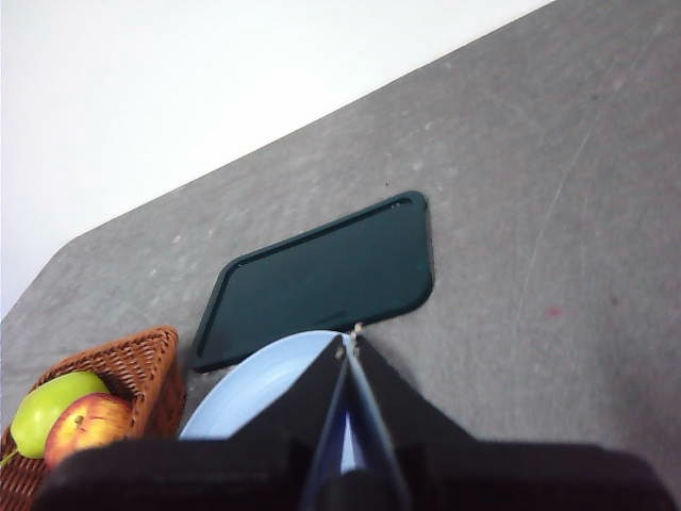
Looking at this photo, what's the depth of the spot at pixel <665, 301>? Reply in plain English.
Answer:
From the lens, the spot at pixel <665, 301> is about 30 cm away.
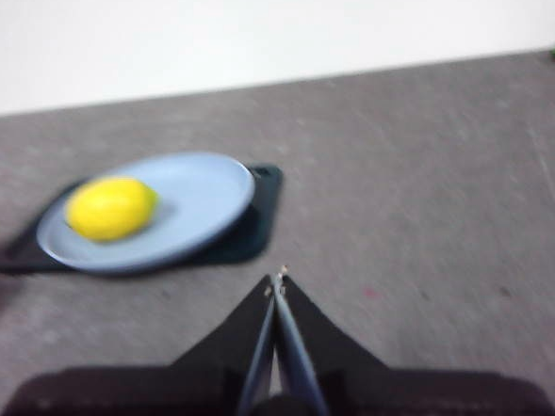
Looking at this photo, what's the depth of the spot at pixel <92, 330>? Reply in plain English.
Answer:
From the lens, the spot at pixel <92, 330> is about 32 cm away.
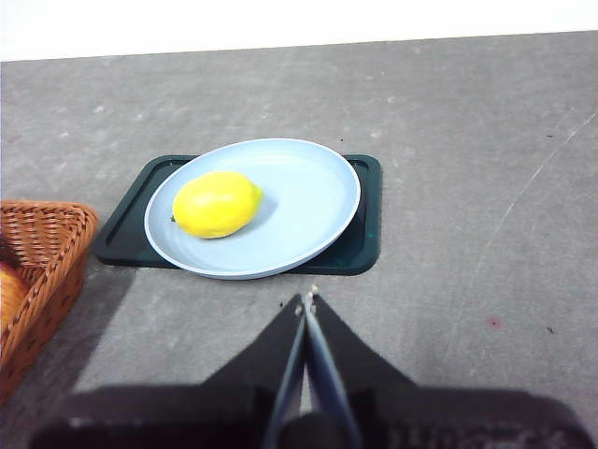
Looking at this photo, what's the depth of the spot at pixel <33, 65>? Reply in plain English.
Answer:
From the lens, the spot at pixel <33, 65> is about 81 cm away.
